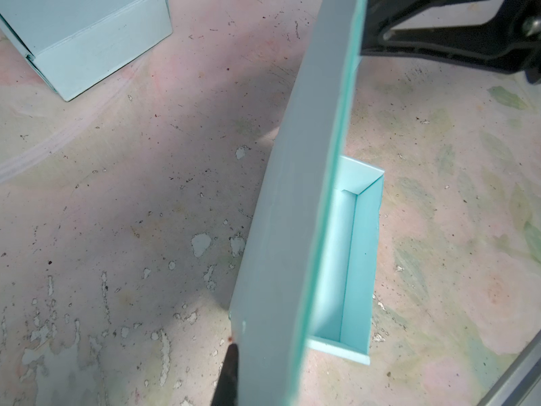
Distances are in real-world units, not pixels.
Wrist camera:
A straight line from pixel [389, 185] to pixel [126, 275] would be 28 cm long.
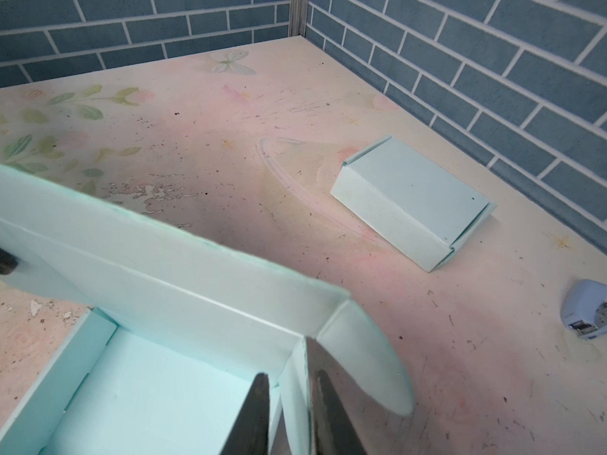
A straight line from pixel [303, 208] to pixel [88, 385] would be 26 cm long.
